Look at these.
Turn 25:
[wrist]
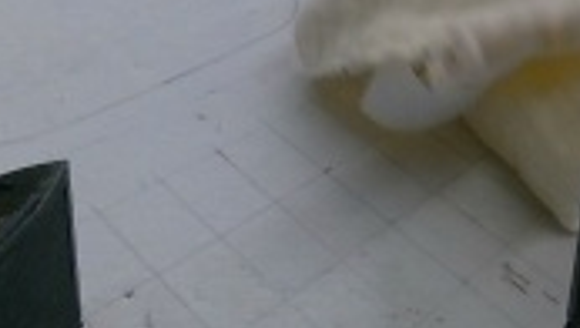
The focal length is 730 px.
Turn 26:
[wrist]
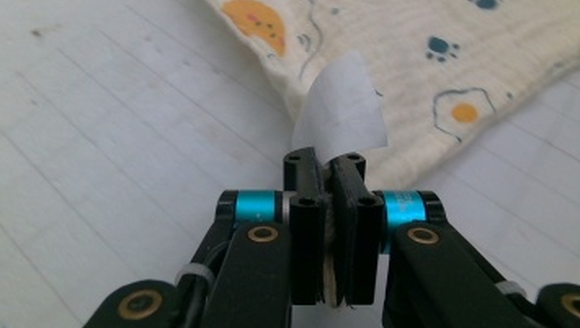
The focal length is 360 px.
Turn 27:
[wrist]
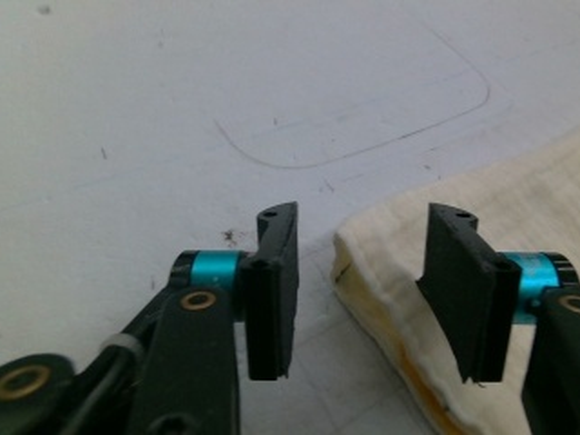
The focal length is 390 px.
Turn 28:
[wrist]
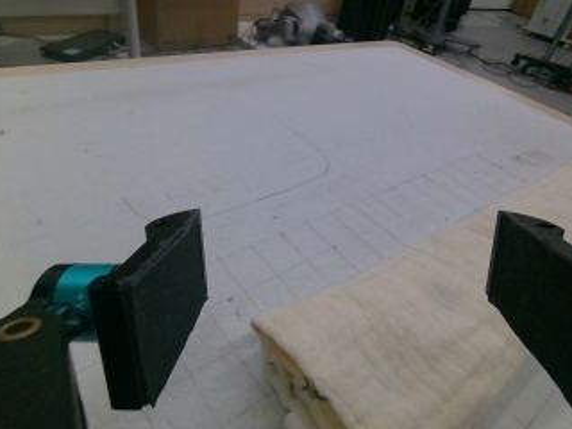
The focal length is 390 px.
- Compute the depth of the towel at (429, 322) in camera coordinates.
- 15.4 cm
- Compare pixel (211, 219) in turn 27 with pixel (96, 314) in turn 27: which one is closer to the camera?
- Pixel (96, 314) in turn 27
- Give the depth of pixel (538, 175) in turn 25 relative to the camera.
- 20.5 cm
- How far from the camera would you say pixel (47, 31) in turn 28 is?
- 213.9 cm
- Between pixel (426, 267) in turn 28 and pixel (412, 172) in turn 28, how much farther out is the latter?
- 11.5 cm
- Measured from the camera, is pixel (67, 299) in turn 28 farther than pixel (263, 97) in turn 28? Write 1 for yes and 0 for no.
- 0
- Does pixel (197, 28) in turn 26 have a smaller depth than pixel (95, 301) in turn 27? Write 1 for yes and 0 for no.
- 0
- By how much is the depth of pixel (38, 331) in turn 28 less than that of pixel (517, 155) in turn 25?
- 14.6 cm
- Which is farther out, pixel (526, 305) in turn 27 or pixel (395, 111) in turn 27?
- Pixel (395, 111) in turn 27
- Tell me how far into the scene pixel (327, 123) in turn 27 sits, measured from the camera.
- 17.0 cm
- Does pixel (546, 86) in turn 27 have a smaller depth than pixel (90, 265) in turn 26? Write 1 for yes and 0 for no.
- 0
